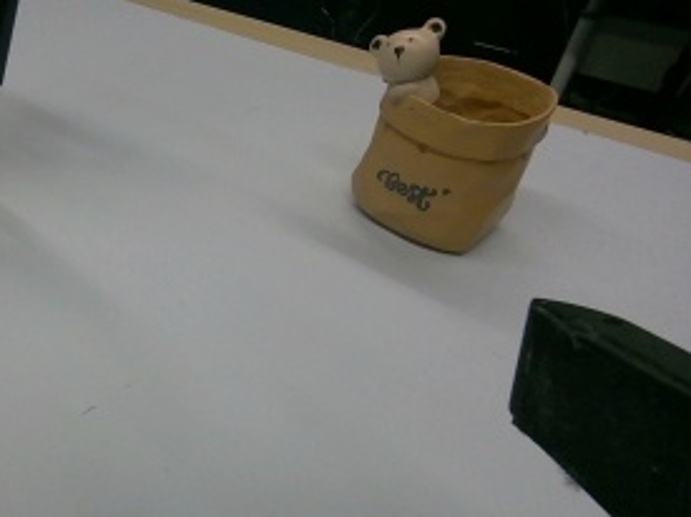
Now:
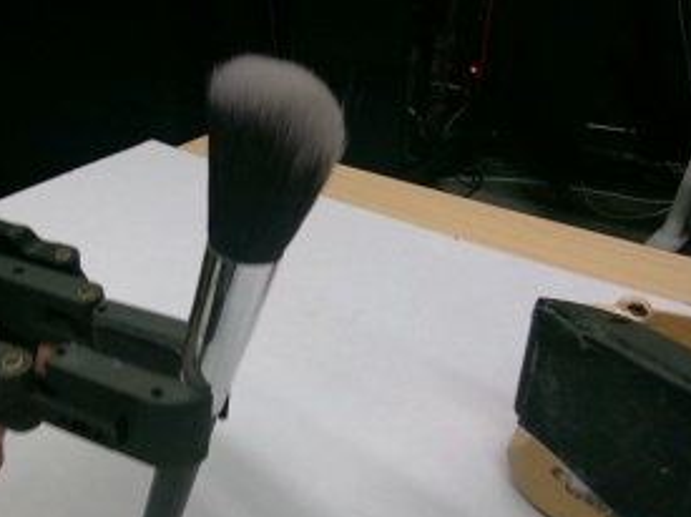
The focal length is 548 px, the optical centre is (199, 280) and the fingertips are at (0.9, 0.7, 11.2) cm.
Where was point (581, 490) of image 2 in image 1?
[397, 186]
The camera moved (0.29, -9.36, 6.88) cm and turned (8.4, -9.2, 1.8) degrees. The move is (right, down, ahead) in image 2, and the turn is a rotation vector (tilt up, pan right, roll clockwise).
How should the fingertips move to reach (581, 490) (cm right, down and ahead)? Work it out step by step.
Same point in image 1: (397, 186)
Lens distortion: small
Corrected for the turn = (397, 186) rotated by (-8.4, 9.2, -1.8) degrees = (497, 256)
Shift in y = 256 - 490 = -234 px
Pixels from centre = 256 - 280 = -24 px
Depth = (focal length × move down - pixels from centre × move ahead) / shift = (548 × (-9.36) - (-24) × 6.88) / (-234) = (-5129.28 - (-165.12)) / (-234) = -4964.16 / (-234) = 21.2 cm
Right of the camera = (x - centre x) × depth / focal length = (581 - 199) × 21.2 / 548 = 14.8 cm
Down from the camera = (y - centre y) × depth / focal length = (490 - 280) × 21.2 / 548 = 8.1 cm
From the fingertips = (right, down, depth) - fingertips = (14.8, 8.1, 21.2) - (0.9, 0.7, 11.2) = (13.9, 7.4, 10.0) cm
Between the fingers? no
